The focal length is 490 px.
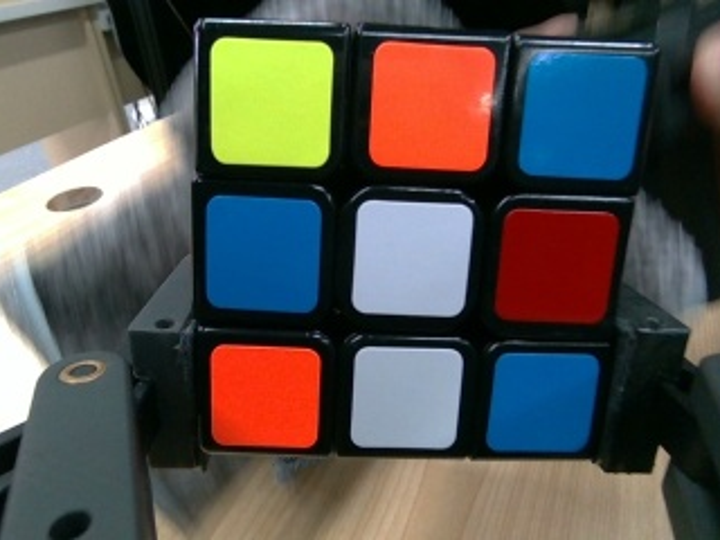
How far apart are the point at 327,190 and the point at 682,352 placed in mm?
61

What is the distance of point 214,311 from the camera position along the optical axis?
0.076m

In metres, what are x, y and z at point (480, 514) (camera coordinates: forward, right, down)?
(0.191, 0.046, 0.095)

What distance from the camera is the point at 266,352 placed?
0.077m

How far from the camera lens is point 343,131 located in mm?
70

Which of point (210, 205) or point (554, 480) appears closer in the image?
point (210, 205)

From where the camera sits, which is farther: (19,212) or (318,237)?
(19,212)

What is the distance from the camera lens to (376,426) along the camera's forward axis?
0.080 metres

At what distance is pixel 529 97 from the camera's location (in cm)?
7.1

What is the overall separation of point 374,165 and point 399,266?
0.016 metres

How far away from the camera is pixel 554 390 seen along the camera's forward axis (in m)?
0.081

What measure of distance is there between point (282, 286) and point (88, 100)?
1893 millimetres

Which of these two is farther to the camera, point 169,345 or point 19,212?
point 19,212

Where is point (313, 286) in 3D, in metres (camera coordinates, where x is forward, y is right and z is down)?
(0.075, -0.007, 0.003)

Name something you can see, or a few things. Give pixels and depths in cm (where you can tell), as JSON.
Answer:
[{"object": "grey cloth", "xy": [95, 271]}, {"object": "cube", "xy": [415, 239], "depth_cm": 7.4}]

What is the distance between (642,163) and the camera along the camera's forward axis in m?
0.075

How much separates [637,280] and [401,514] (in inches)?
4.84

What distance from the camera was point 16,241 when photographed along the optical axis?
0.369 meters
